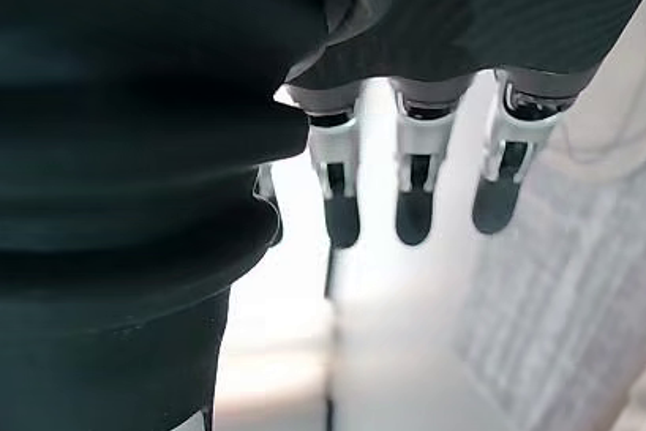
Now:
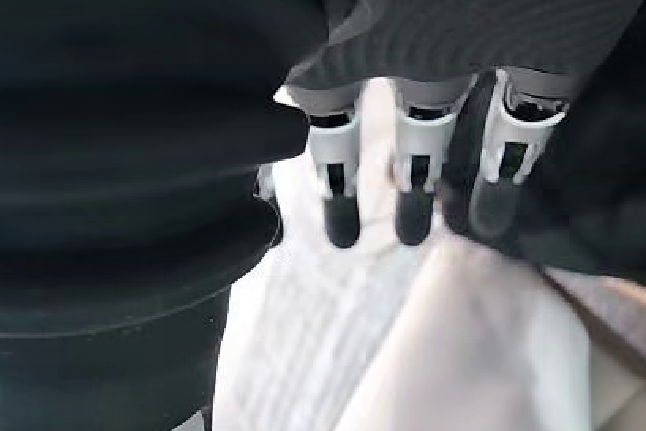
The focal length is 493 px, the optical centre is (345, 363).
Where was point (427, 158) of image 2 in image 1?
on the gripper
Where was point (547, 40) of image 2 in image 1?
on the gripper
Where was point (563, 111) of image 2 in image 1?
on the gripper
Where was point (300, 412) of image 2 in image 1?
[538, 351]
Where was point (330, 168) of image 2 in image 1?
on the gripper
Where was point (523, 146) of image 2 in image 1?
on the gripper
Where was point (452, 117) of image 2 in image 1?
on the gripper
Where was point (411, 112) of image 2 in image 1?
on the gripper
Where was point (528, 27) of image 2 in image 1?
on the gripper
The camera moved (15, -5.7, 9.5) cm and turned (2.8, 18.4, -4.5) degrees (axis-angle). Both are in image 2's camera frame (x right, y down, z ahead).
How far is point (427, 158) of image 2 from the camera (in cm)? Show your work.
Same point in image 1: it moves with the camera, so can't triangulate
Estimated depth ≈ 14.3 cm
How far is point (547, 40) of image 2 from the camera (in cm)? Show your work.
Same point in image 1: it moves with the camera, so can't triangulate
Estimated depth ≈ 9.0 cm
